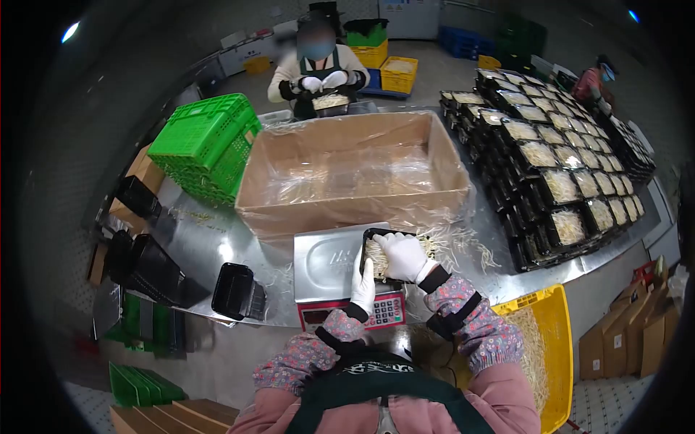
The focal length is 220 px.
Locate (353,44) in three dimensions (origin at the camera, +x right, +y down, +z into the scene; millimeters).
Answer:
(-25, -1987, 2045)

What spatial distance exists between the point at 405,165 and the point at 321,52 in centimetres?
70.8

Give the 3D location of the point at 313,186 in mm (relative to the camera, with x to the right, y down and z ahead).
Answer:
(-170, -114, 875)

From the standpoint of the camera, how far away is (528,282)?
593 millimetres

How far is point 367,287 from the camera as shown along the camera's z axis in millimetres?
437

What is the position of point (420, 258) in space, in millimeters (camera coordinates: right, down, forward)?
(129, 89, 428)

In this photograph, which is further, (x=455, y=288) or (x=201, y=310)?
(x=201, y=310)

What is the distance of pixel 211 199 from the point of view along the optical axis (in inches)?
35.59

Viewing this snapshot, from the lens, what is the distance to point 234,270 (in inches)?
25.07

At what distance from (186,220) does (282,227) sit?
60.6cm

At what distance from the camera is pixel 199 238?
0.80 metres

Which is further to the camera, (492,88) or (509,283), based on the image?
(492,88)

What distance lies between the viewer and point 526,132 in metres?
0.57

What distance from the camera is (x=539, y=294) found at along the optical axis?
19.94 inches

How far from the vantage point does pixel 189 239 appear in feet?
2.64

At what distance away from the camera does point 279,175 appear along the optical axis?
0.94 m

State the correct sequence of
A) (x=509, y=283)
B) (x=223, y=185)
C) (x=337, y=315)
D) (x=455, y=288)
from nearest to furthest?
(x=455, y=288)
(x=337, y=315)
(x=509, y=283)
(x=223, y=185)

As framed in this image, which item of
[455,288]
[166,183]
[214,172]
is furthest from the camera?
[166,183]

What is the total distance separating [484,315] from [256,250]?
0.74 metres

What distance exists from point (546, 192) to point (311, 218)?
71.6cm

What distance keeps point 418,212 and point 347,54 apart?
940 mm

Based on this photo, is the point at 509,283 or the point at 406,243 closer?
the point at 406,243

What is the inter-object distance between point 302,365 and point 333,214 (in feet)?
1.39
